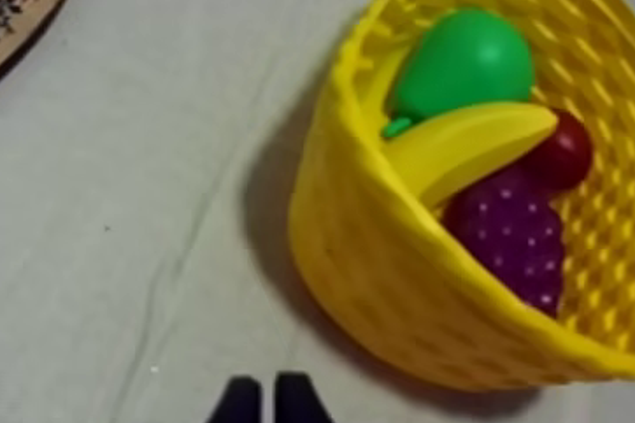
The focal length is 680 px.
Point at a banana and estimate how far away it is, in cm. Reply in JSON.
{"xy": [470, 150], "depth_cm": 29.0}
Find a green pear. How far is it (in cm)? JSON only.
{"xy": [469, 60], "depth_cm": 31.5}
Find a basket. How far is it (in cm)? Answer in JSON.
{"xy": [388, 255], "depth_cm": 22.1}
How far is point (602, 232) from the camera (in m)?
0.33
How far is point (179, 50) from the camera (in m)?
0.32
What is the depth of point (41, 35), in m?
0.29
